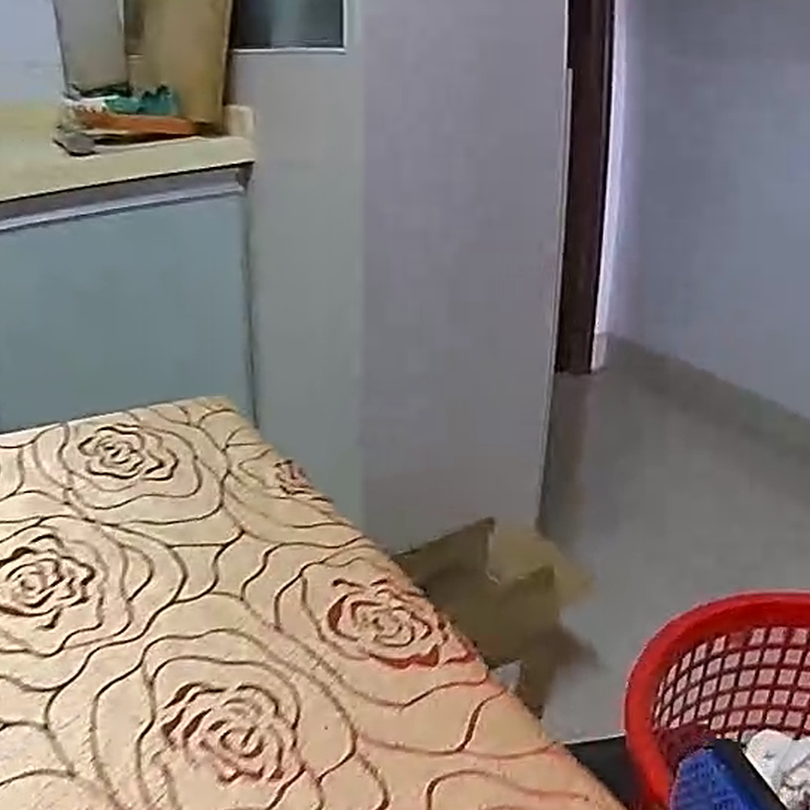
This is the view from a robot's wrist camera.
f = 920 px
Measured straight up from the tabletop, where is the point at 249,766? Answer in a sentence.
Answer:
Relative to the tabletop, the height of the point at 249,766 is 0.0 centimeters.
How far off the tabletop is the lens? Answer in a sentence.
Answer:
The lens's height over the tabletop is 24.5 centimeters.
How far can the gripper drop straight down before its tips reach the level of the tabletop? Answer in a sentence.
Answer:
The fingertips are 15.0 centimeters off the tabletop.
